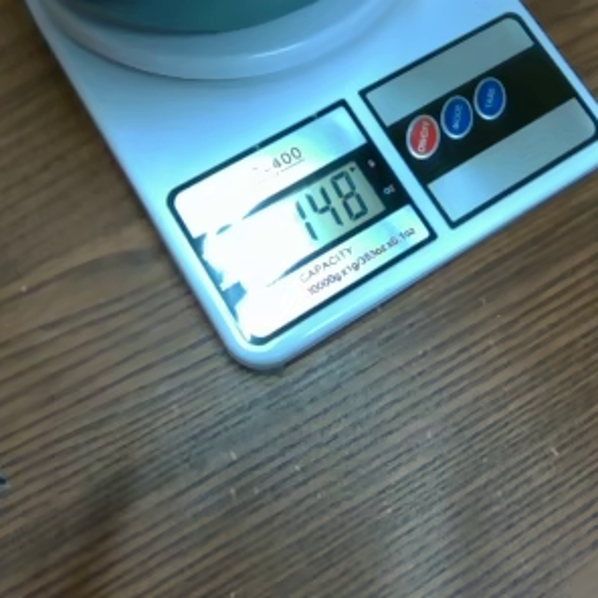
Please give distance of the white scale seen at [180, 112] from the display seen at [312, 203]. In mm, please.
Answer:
The distance is about 53 mm.
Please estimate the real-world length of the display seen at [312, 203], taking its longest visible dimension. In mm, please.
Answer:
Roughly 56 mm.
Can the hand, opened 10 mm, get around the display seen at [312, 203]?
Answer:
Nope
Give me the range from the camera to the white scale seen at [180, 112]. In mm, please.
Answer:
215 mm or so.
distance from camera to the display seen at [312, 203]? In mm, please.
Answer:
The depth is 208 mm.
